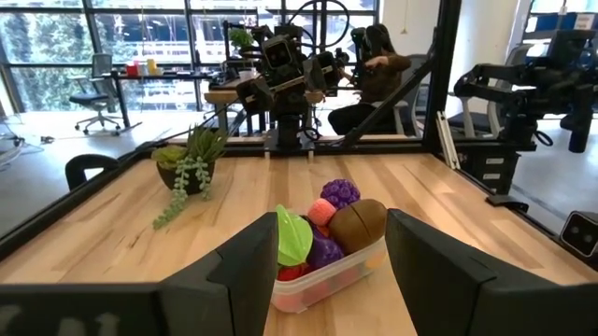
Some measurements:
Quick check: fingertips to the purple toy eggplant @ (x=327, y=253), along the approach axis, how far (cm)? -> About 15.9 cm.
How deep is the tupperware relative to the fingertips, in the gripper's pointing direction (cm)? -> 12.5 cm more.
how far up or down should you move the gripper, in its own frame, to line up on the purple toy eggplant @ (x=327, y=253) (cm)? -> The purple toy eggplant @ (x=327, y=253) is 12.5 cm down.
How should I move, left or right, to get my gripper in line with the tupperware? -> From what I can see, left.
